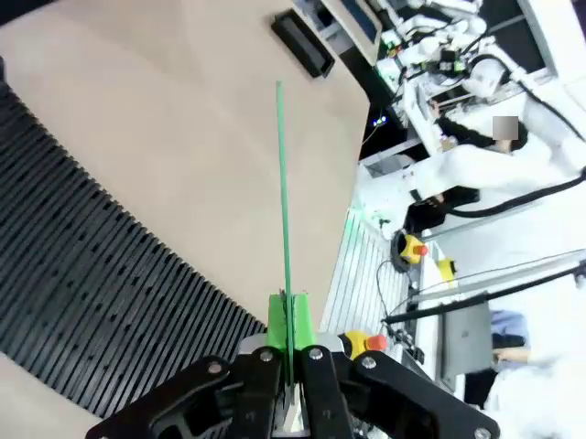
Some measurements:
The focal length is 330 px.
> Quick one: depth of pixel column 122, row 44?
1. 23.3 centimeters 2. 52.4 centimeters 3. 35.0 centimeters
3. 35.0 centimeters
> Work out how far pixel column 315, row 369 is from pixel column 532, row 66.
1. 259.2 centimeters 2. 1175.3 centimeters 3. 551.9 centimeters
3. 551.9 centimeters
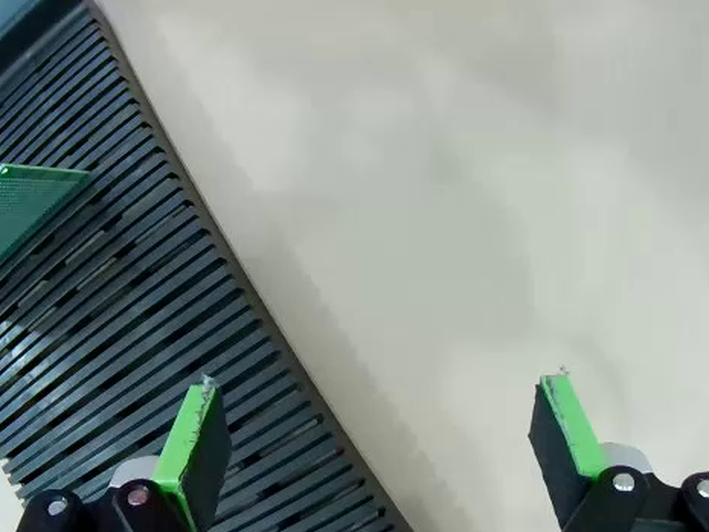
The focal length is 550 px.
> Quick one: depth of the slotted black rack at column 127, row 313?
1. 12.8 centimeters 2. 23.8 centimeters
2. 23.8 centimeters
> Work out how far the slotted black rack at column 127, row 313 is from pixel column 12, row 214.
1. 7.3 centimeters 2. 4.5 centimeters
1. 7.3 centimeters
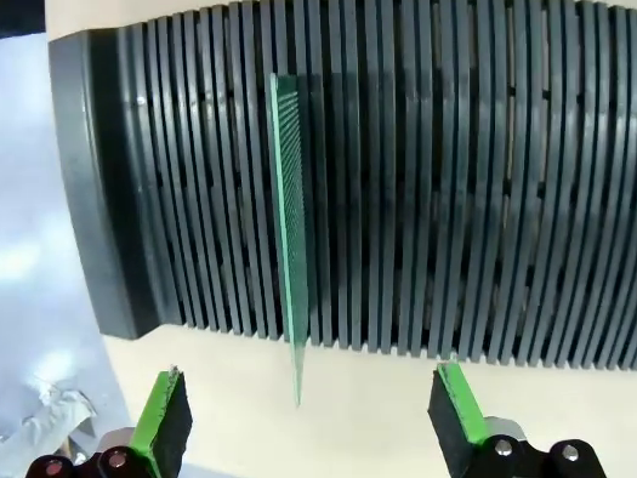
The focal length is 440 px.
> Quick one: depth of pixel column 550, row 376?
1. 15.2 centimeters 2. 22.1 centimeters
2. 22.1 centimeters
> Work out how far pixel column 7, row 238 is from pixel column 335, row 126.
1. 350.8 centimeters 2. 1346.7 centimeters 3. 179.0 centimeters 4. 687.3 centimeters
3. 179.0 centimeters
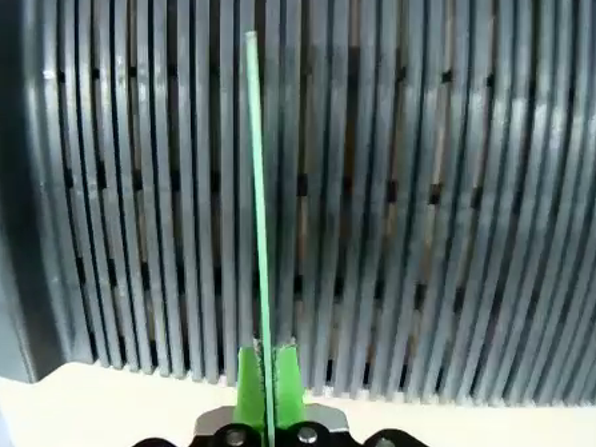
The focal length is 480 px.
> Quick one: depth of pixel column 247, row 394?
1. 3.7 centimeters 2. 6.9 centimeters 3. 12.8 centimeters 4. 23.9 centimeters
3. 12.8 centimeters
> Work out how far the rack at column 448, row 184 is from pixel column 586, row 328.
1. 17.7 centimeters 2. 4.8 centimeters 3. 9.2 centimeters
3. 9.2 centimeters
